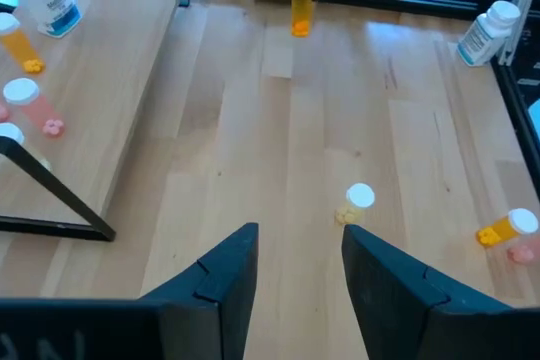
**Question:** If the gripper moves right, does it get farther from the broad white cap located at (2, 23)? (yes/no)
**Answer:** Yes

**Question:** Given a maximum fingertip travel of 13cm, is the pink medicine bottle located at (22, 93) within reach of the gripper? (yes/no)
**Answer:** No

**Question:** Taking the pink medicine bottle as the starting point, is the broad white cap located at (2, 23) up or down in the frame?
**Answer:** Up

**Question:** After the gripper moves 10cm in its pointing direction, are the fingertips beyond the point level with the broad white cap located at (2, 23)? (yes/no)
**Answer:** No

